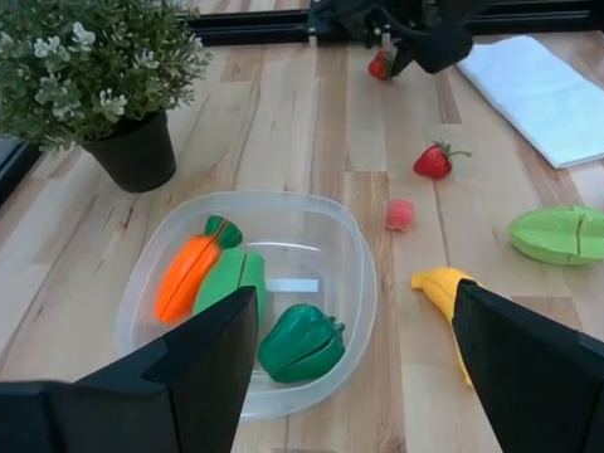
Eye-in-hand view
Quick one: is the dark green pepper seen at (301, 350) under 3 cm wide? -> nope
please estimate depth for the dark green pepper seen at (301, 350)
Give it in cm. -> ~25.5 cm
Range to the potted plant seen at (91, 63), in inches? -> ~11.7 in
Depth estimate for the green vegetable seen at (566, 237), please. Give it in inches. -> ~12.2 in
